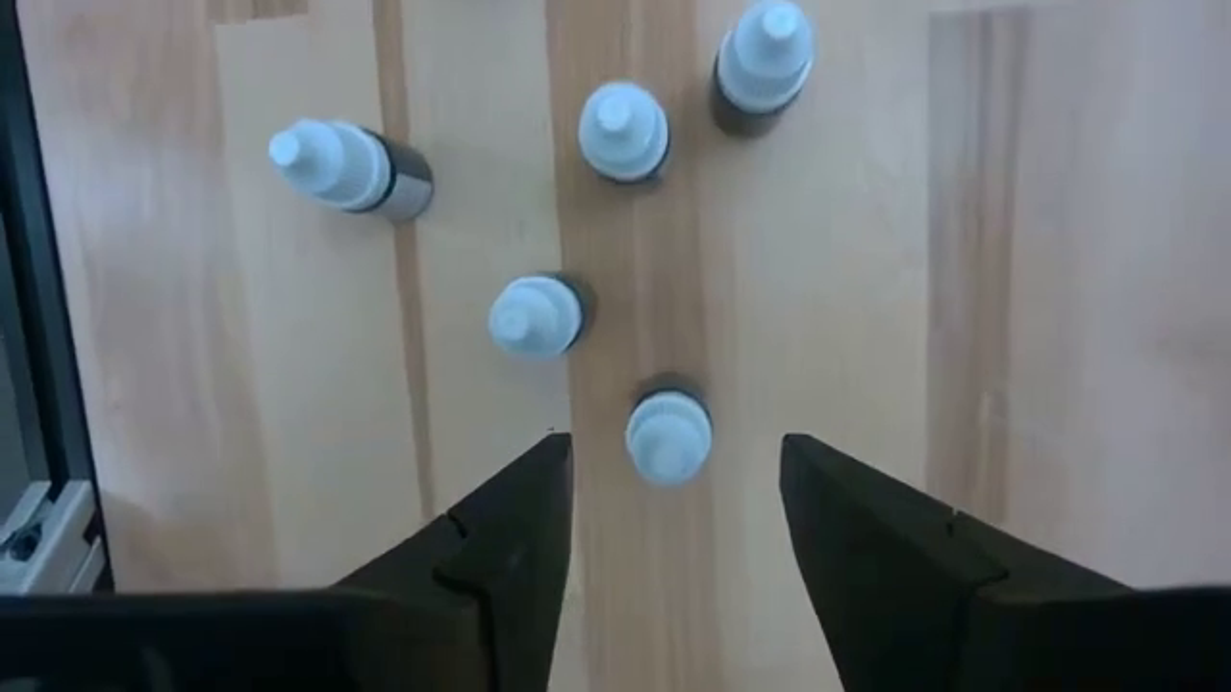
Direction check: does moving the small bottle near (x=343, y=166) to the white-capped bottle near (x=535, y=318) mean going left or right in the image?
right
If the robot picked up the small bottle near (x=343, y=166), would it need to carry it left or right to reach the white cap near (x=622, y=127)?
right
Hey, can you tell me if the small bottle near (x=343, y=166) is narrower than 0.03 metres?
yes
